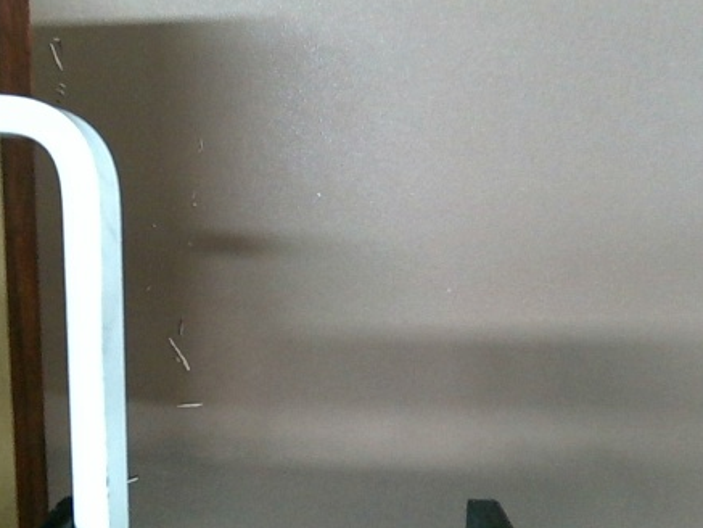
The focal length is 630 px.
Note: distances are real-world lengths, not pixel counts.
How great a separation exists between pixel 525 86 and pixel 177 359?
0.19m

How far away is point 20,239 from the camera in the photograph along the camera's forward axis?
14.8cm

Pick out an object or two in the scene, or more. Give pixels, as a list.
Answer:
- handle bar [98,367]

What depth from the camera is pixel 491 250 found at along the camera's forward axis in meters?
0.26

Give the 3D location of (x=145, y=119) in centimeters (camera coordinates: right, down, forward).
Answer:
(-9.0, -6.2, 26.8)

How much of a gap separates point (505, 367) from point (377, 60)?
14.0 centimetres

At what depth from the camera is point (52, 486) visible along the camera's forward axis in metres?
0.28

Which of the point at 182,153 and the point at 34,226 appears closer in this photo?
the point at 34,226

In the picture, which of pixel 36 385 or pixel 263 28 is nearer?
pixel 36 385

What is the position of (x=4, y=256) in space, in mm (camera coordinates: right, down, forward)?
(-81, -2, 140)

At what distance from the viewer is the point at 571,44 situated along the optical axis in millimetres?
253

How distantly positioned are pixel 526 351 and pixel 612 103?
0.11 meters

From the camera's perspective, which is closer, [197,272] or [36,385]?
[36,385]

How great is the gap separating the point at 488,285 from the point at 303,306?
7.9 cm

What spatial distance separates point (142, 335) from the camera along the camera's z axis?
277 millimetres

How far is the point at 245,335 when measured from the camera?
0.900ft

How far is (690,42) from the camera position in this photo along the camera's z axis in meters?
0.25

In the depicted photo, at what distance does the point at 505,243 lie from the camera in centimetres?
26.2
